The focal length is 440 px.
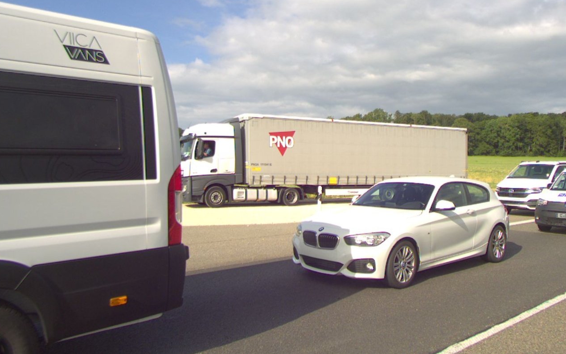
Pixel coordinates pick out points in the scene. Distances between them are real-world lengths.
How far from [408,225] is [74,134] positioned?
423cm

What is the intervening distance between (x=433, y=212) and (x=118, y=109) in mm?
4622

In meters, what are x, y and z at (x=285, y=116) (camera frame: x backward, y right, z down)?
(-20.72, 0.14, -2.73)

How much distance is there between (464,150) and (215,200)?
14956 millimetres

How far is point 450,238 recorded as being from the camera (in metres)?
6.40

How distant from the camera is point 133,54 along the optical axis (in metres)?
3.23

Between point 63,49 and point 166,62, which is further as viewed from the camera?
point 166,62

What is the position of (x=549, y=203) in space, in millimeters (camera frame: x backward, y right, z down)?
(-10982, 6735, 651)

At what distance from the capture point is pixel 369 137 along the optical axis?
22.7 meters

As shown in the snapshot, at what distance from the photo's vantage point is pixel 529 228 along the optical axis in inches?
471

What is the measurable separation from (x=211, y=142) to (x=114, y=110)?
1887cm

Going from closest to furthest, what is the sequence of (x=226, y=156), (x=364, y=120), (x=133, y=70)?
(x=133, y=70)
(x=226, y=156)
(x=364, y=120)

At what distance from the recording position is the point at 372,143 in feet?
74.6

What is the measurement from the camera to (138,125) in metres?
3.18

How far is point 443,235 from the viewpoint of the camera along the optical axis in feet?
20.6

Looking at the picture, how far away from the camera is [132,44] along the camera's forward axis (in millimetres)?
3247

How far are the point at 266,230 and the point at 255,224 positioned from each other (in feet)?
4.45

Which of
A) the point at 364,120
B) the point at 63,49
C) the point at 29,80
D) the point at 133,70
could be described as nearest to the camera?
the point at 29,80

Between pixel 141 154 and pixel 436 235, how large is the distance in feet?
14.6

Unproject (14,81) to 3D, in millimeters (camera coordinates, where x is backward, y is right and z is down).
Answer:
(-2716, -1623, -555)

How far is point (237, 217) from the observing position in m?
15.2

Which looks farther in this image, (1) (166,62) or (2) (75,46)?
(1) (166,62)

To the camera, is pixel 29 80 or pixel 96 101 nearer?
pixel 29 80
